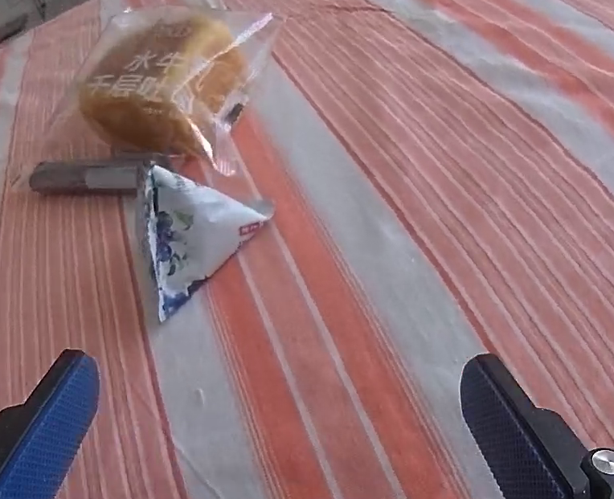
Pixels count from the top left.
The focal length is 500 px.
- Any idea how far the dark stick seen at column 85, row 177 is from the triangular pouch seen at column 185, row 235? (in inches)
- My estimate is 3.6 inches.
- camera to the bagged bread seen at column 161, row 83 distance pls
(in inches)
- 8.4 inches.
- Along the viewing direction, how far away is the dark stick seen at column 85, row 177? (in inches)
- 9.3 inches or so.
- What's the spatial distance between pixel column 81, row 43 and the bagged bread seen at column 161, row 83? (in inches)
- Around 9.6 inches.
